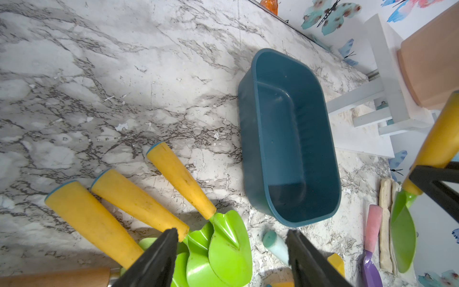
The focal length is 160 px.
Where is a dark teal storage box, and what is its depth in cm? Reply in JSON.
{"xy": [292, 184], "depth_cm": 29.9}
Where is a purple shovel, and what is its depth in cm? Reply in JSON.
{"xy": [372, 277], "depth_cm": 34.9}
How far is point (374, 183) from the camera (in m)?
0.477
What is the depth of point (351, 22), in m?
0.460
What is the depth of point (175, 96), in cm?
22.7
